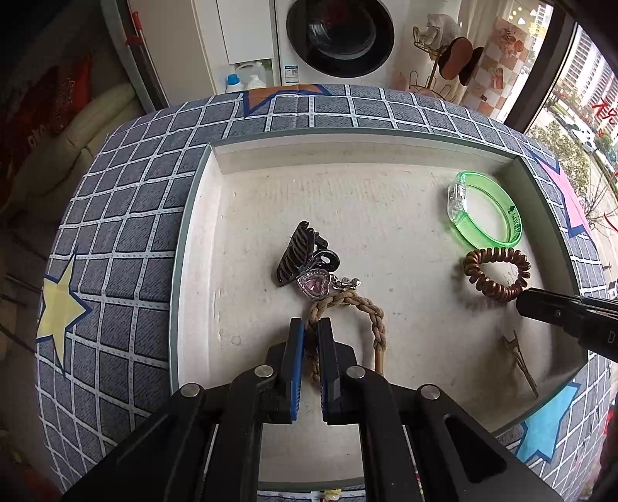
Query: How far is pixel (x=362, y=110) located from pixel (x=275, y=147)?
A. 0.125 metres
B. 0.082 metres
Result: A
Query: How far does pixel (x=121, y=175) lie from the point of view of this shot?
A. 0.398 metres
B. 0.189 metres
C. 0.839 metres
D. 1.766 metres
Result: B
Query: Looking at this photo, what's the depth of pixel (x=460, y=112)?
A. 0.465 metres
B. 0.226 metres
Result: B
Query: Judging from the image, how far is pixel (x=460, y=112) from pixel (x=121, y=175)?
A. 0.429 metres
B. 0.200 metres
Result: A
